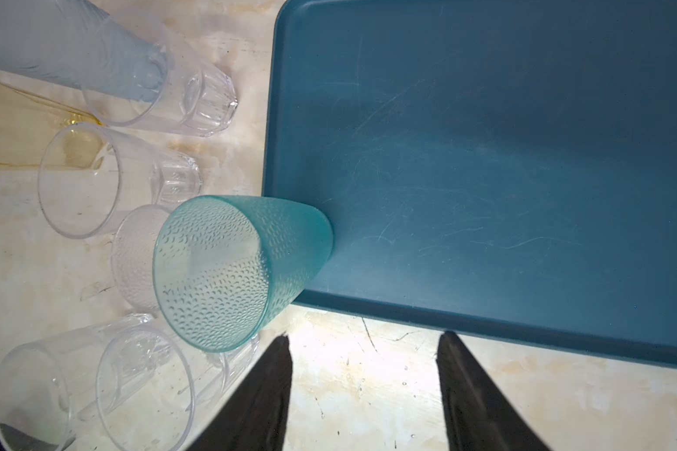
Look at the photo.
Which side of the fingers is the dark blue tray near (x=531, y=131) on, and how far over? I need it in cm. right 13.1
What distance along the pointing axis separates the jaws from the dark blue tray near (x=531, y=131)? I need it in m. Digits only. 0.166
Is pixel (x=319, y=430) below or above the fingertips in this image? below
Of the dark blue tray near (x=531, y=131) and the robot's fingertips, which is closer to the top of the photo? the dark blue tray near (x=531, y=131)
